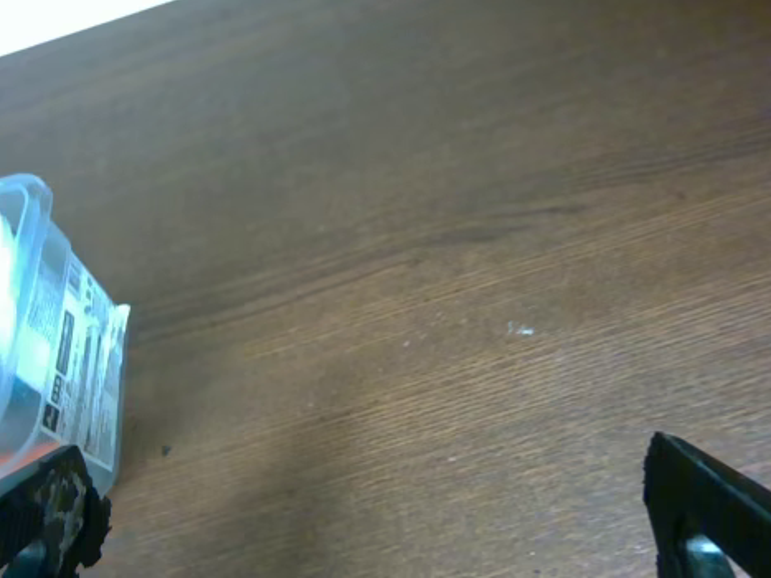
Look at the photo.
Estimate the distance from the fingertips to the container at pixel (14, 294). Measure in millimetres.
Measured at the fingertips, my distance to the container at pixel (14, 294) is 168 millimetres.
